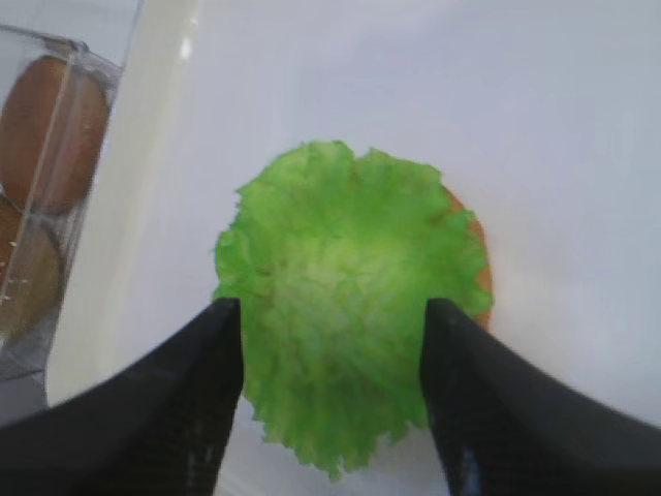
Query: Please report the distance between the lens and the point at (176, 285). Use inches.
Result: 10.3 inches.
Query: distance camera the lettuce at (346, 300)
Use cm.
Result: 15.4 centimeters.
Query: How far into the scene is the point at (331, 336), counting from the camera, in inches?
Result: 6.0 inches.
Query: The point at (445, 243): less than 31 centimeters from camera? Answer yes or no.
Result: Yes.
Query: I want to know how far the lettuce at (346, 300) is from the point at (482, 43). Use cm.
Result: 10.9 centimeters.
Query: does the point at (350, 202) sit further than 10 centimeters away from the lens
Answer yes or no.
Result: Yes.
